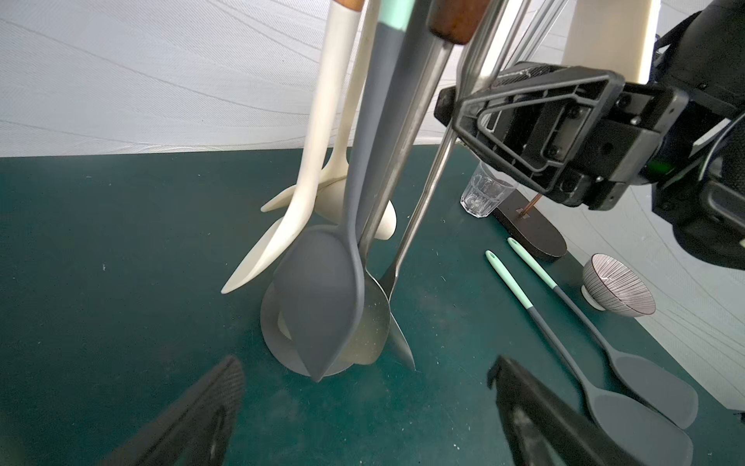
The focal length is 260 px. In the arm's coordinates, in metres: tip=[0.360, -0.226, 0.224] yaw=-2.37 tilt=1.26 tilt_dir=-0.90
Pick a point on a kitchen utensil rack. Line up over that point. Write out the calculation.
Kitchen utensil rack: pixel (269, 323)
Spot straight below the gripper: (302, 447)
Gap right in the picture ≈ -0.054 m
Gap up in the picture ≈ 0.100 m
Picture right, in the arm's axes = (cos(yaw), sin(yaw)) = (cos(-2.37), sin(-2.37)) = (-0.717, -0.697)
Picture up, in the arm's axes = (-sin(yaw), cos(yaw)) = (0.697, -0.717)
Move = gap right × picture right + gap up × picture up = -0.054 × (-0.717, -0.697) + 0.100 × (0.697, -0.717) = (0.108, -0.034) m
New position = tip + move = (0.360, -0.226) + (0.108, -0.034) = (0.468, -0.260) m
Distance to move = √(0.108² + (-0.034)²) = 0.113 m
Lined up to begin with (within 0.02 m)? 0.113 ≥ 0.02, so no
